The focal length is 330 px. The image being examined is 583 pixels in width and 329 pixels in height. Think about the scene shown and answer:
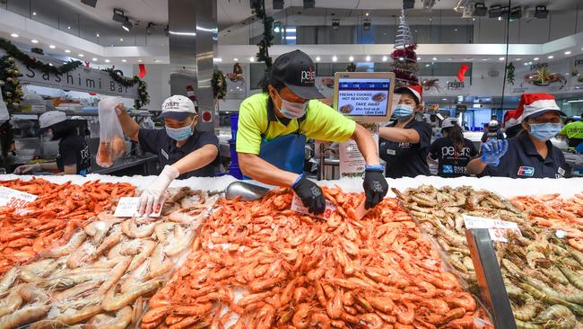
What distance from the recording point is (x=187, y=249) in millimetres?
1479

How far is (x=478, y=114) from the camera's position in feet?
49.1

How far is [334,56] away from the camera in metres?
11.6

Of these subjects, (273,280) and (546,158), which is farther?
(546,158)

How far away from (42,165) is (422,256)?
469cm

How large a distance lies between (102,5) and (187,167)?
1000cm

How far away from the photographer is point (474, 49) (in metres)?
11.0

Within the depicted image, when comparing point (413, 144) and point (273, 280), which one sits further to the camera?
point (413, 144)

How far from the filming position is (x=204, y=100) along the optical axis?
4871 mm

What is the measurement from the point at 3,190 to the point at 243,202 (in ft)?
5.05

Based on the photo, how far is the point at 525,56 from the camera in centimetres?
1162

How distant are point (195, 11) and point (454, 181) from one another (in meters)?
4.06

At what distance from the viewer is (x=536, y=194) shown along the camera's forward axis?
225 centimetres

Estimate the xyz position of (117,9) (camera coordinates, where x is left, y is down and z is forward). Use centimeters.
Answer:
(529, -469, 1007)

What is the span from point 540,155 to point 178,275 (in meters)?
3.10

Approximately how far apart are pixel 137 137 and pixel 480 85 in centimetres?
1534

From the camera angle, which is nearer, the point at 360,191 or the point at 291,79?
the point at 291,79

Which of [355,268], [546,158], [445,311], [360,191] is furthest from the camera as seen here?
[546,158]

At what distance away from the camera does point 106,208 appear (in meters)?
1.93

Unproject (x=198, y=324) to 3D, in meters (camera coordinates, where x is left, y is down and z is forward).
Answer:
(0.29, 0.49, 1.03)

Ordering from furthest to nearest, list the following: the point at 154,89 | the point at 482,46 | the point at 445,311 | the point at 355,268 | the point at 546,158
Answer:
1. the point at 154,89
2. the point at 482,46
3. the point at 546,158
4. the point at 355,268
5. the point at 445,311

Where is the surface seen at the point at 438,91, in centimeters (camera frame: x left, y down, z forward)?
(-619, -309, 1402)

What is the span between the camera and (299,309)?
3.43 feet
